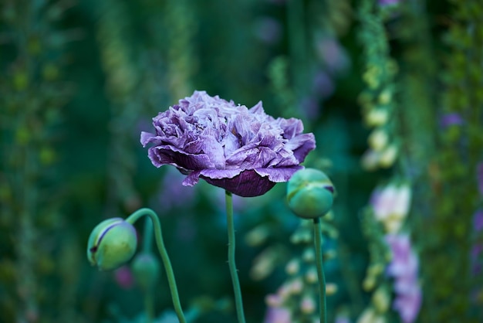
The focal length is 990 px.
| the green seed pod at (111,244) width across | 2.4 cm |
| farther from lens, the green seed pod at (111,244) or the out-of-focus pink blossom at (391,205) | The out-of-focus pink blossom |
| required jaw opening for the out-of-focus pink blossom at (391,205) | 2.8 cm |
